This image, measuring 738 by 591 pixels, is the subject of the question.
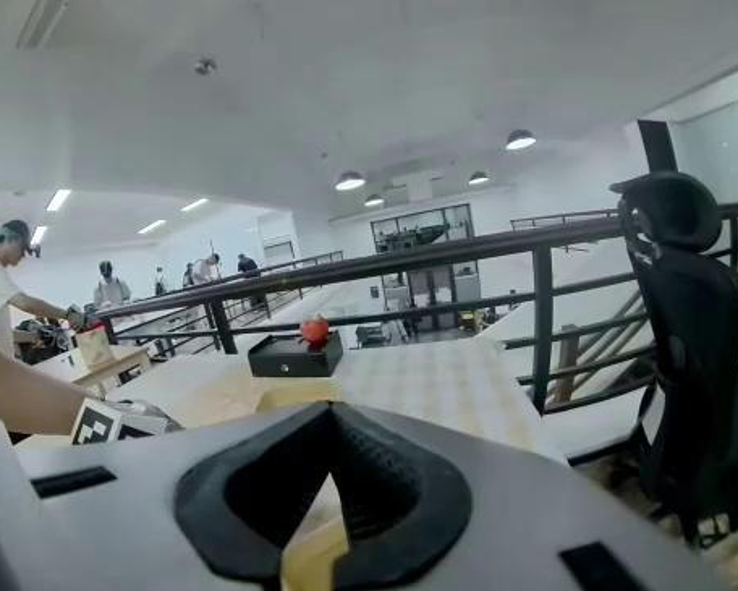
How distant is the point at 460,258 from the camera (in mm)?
832

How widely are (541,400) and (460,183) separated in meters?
6.617

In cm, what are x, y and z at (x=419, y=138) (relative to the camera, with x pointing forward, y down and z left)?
(459.5, -327.2, -115.6)

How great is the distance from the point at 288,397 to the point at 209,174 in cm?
338.6

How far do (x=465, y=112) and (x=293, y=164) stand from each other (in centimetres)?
346.8

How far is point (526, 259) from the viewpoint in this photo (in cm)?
560.8

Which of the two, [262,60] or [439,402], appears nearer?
[439,402]

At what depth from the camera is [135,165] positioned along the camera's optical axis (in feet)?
5.290

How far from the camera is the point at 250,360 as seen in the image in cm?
63.3

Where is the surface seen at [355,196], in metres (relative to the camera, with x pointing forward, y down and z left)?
(6.598, -2.798, 0.346)

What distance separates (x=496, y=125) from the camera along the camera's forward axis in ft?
13.801

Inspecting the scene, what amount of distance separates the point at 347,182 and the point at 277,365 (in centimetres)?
404.7

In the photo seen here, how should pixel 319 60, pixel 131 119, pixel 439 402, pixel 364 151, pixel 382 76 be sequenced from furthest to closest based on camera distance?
pixel 364 151
pixel 382 76
pixel 319 60
pixel 131 119
pixel 439 402

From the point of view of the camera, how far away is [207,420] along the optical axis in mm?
446

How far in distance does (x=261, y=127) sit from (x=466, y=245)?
13.099 feet

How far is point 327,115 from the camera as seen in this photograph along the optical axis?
3.364m

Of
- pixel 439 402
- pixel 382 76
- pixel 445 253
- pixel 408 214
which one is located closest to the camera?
pixel 439 402

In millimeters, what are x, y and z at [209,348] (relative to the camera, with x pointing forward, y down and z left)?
(2801, 743, 2093)

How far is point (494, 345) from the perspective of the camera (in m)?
0.626

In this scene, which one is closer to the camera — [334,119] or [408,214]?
[334,119]

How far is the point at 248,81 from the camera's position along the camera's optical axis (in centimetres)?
220.7

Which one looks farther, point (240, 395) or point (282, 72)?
point (282, 72)

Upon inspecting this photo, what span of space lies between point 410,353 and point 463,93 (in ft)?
15.074
